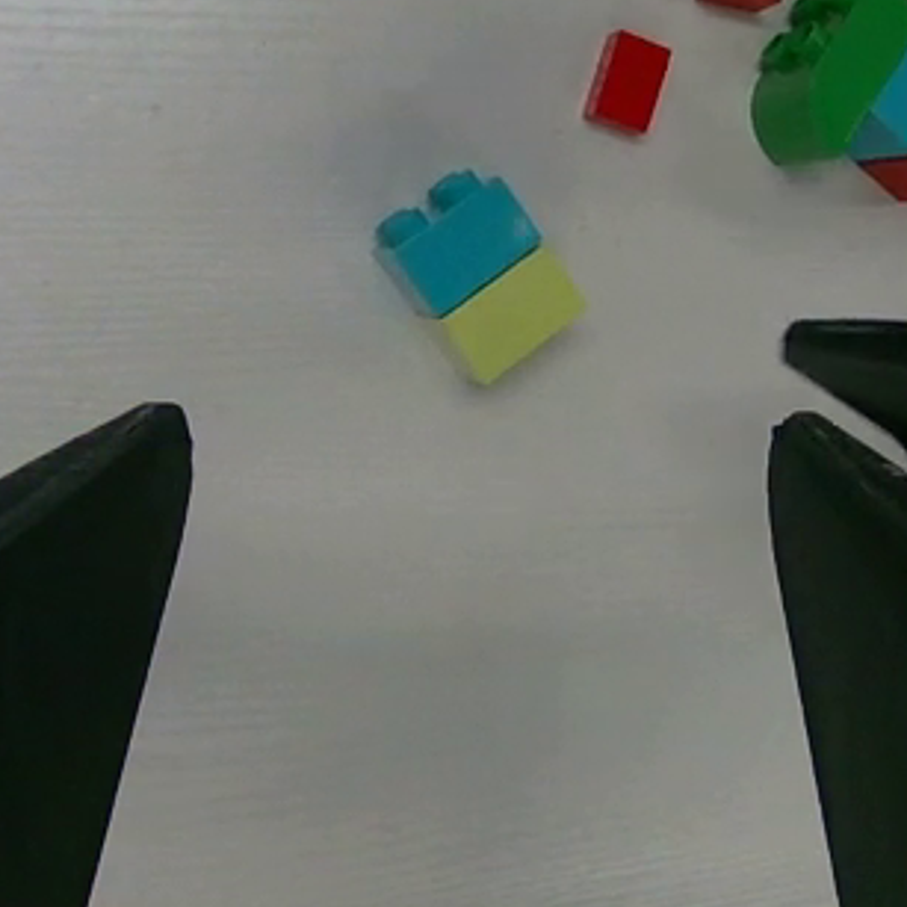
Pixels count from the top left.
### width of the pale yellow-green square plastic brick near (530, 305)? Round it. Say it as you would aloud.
two centimetres

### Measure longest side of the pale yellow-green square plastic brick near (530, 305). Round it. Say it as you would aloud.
three centimetres

